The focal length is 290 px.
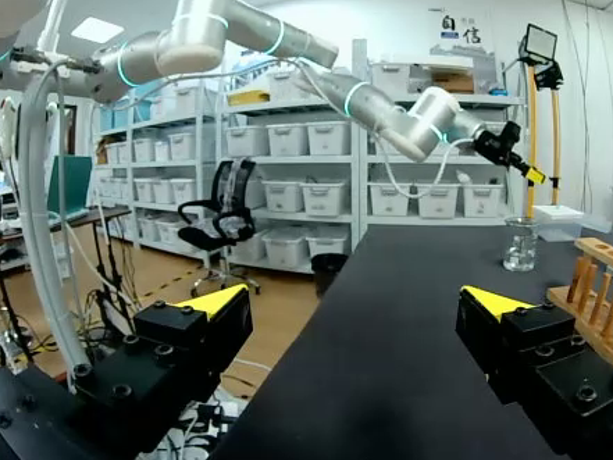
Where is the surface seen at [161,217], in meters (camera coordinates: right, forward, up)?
(-1.589, 2.938, 0.084)

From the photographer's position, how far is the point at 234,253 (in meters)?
2.488

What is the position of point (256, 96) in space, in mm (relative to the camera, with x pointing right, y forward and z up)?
(-427, 2138, 1034)

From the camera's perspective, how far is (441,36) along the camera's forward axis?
1892mm

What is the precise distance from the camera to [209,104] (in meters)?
2.405

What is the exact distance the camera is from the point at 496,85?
5.955 feet

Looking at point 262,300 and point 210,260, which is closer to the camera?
point 262,300

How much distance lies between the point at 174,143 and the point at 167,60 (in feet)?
7.636

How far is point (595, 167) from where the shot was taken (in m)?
1.587

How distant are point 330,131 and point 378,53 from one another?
0.949 m

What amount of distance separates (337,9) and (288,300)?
2550 mm

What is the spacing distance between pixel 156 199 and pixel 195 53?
2.672 m

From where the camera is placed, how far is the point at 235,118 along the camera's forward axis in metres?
2.611

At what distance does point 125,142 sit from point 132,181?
1.526 ft

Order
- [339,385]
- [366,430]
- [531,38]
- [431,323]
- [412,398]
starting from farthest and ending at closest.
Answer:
[531,38], [431,323], [339,385], [412,398], [366,430]

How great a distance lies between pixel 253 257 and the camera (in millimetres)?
2401

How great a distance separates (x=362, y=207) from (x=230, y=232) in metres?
0.901

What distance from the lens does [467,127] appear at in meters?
0.591

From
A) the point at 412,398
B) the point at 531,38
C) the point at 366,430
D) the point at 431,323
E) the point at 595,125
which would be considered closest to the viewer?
the point at 366,430

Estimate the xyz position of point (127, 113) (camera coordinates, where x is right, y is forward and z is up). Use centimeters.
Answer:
(-218.9, 280.3, 124.5)

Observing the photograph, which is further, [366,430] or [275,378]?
[275,378]

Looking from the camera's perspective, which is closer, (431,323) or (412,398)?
(412,398)

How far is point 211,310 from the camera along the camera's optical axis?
0.303 ft
